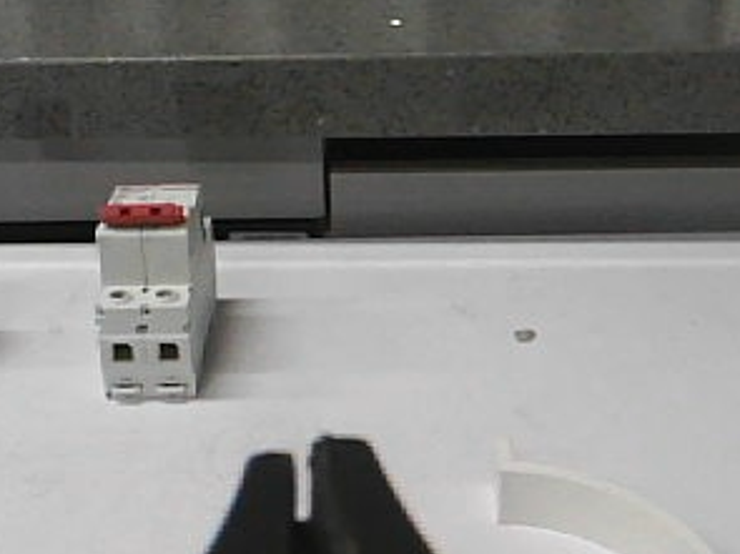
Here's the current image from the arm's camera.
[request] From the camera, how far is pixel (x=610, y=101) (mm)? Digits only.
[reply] 537
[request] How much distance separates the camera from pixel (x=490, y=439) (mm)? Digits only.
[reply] 450
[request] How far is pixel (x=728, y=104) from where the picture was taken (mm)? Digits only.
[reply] 536
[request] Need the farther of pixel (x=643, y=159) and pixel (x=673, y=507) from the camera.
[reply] pixel (x=643, y=159)
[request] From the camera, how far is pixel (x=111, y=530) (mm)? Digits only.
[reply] 408
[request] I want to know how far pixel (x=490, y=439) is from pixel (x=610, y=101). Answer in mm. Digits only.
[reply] 171
